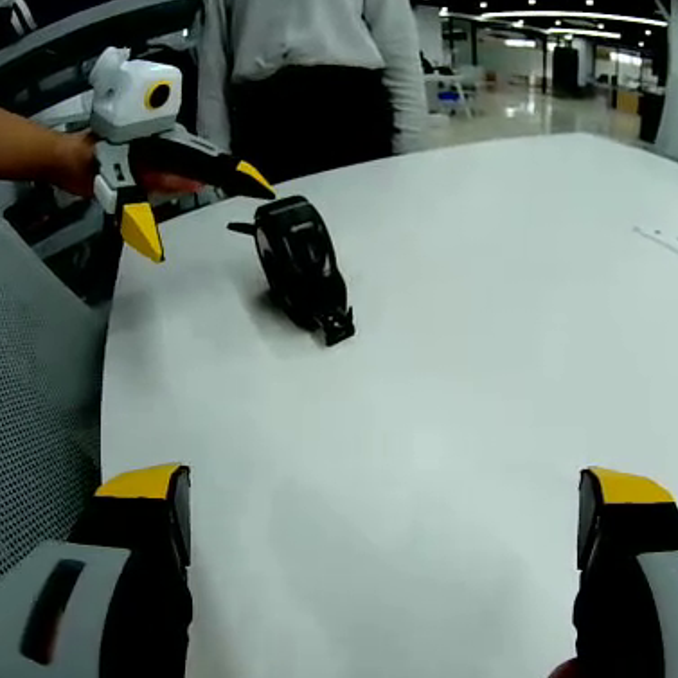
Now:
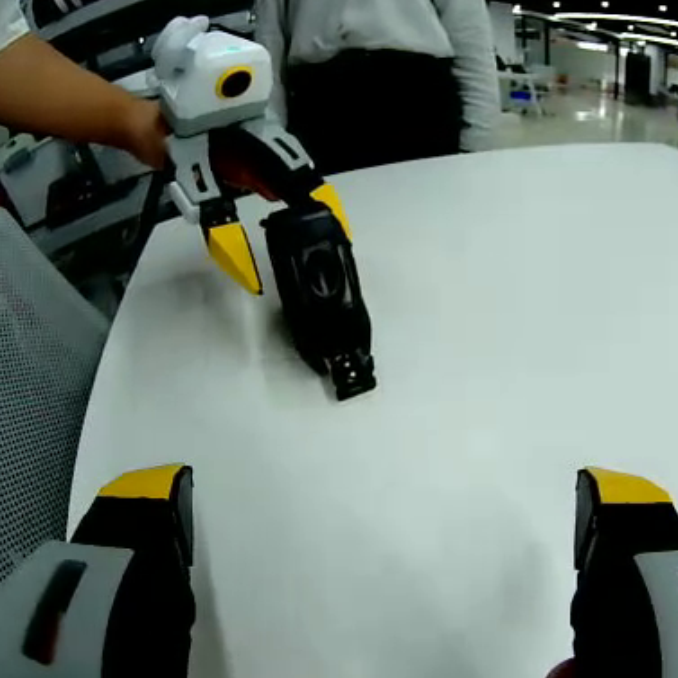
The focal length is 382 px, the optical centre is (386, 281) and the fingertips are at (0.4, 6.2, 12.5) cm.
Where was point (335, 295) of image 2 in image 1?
[318, 264]
